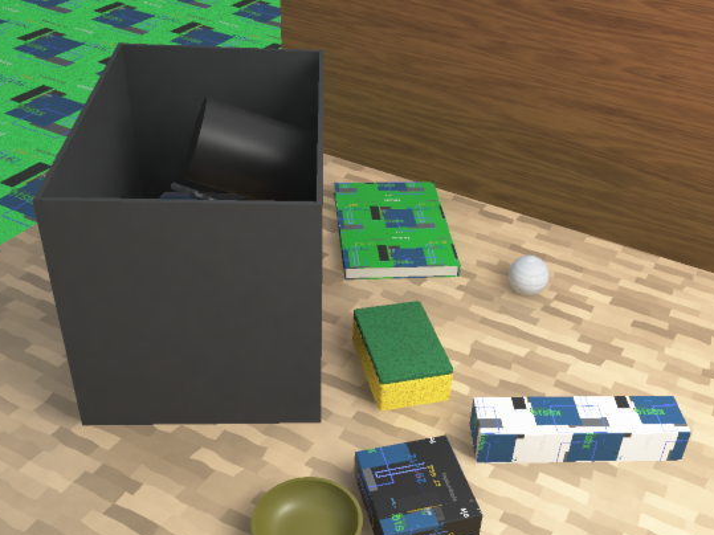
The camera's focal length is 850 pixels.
Weighing the book located at (394, 231) against the bowl located at (306, 523) for camera distance, the nearer is the bowl.
In this photo, of the sponge located at (402, 355) and the box located at (416, 495), the more distant one is the sponge.
Measured point to point, pixel (631, 338) and the bowl located at (306, 523) are 39.3 cm apart.
